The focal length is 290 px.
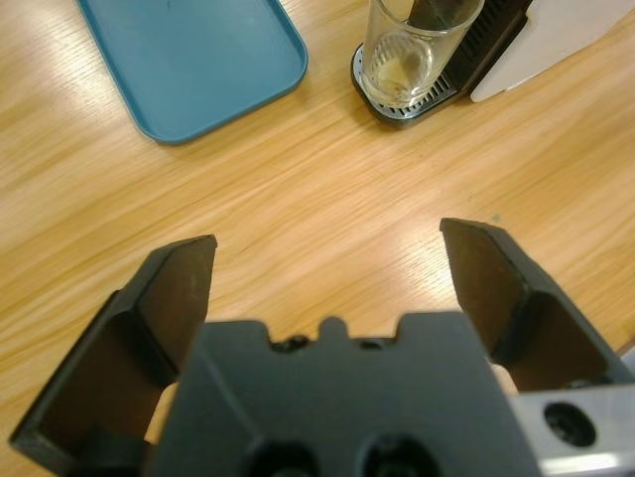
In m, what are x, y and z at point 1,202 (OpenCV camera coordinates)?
(-0.296, -0.051, 0.259)

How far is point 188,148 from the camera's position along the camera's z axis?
0.894 feet

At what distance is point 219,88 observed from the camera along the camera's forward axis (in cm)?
27.8

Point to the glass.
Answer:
(416, 45)

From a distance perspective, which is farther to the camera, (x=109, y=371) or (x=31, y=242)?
(x=31, y=242)

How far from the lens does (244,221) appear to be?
26.9 cm

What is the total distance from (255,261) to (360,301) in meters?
0.102

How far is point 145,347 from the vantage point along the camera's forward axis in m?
0.078

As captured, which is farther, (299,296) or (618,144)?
(618,144)

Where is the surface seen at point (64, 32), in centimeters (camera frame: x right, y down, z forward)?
(-25.6, -22.2, 27.7)

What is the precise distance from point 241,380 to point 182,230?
0.250 metres

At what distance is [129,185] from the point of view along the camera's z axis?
26.7 centimetres

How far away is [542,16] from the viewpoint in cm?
18.2

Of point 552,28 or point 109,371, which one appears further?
point 552,28

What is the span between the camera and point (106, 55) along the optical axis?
10.75 inches

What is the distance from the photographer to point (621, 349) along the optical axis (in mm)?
269

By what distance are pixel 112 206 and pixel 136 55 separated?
0.148m

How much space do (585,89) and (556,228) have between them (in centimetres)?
15.4
